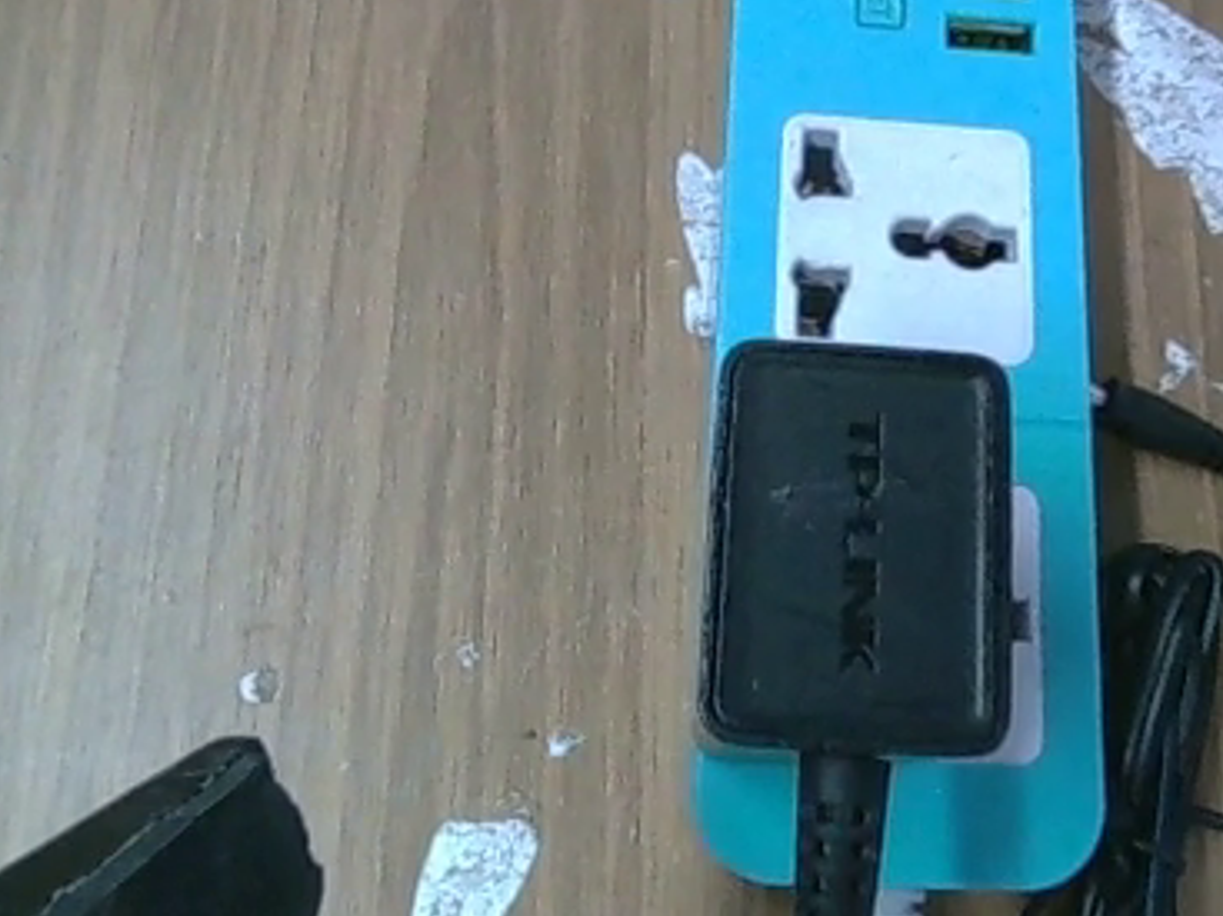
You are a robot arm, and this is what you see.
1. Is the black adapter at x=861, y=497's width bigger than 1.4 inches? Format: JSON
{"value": false}
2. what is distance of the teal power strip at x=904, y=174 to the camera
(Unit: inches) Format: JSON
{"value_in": 6.9}
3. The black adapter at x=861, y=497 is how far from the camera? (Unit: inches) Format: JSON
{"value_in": 4.4}
